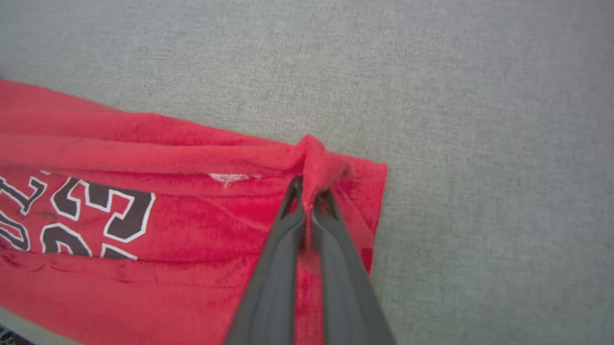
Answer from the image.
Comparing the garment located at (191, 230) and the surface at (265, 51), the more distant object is the surface at (265, 51).
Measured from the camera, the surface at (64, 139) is 16.4 cm away.
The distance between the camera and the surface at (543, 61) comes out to 15.5 cm.
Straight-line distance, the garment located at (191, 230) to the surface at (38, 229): 12.4 cm.
